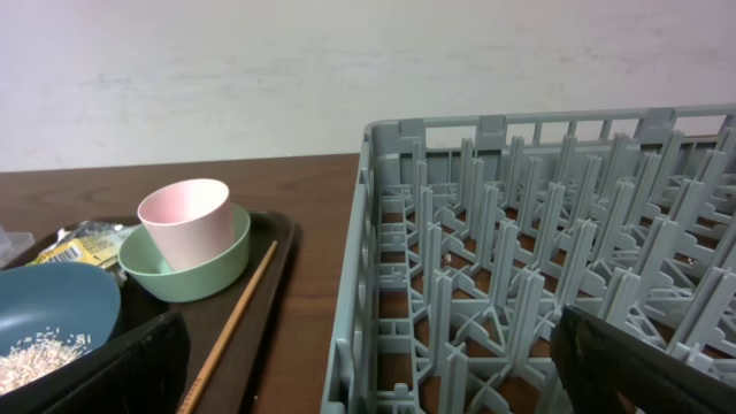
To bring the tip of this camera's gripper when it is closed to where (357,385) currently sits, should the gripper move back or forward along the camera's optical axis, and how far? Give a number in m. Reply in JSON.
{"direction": "forward", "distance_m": 0.079}

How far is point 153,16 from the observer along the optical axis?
0.529 meters

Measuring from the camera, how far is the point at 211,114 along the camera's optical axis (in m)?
0.597

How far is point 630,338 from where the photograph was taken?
0.074 metres

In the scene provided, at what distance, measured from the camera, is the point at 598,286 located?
303 millimetres

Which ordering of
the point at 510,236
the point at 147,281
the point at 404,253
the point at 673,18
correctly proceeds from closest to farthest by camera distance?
the point at 510,236, the point at 147,281, the point at 404,253, the point at 673,18

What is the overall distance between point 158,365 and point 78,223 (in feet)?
1.688

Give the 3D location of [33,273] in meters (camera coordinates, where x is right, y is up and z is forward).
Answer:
(-0.283, -0.058, 0.316)

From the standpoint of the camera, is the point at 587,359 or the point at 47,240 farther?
the point at 47,240

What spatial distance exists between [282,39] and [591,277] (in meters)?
0.487

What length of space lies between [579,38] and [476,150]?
9.61 inches

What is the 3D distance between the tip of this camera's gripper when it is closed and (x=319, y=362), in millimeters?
199

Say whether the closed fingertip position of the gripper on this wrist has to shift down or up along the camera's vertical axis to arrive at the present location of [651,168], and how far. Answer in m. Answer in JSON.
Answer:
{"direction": "up", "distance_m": 0.071}

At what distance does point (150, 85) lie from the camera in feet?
1.893

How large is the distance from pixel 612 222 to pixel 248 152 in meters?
0.523

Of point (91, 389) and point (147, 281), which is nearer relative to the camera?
point (91, 389)

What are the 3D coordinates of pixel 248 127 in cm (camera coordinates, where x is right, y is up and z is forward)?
(-18.8, 12.7, 60.6)

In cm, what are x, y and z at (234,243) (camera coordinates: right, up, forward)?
(-12.1, -3.5, 34.6)

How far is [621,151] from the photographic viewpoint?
0.428 meters

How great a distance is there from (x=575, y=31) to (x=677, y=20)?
133mm

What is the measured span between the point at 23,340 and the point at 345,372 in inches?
12.25

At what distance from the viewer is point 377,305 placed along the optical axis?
11.92 inches

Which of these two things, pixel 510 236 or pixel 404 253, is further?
pixel 404 253

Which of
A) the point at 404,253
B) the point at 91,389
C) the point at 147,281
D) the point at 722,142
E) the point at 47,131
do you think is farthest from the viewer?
the point at 47,131

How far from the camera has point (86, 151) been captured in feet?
2.095

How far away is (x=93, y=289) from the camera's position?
31.1 centimetres

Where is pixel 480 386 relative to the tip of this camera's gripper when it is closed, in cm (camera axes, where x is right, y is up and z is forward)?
(7.4, -8.1, 14.1)
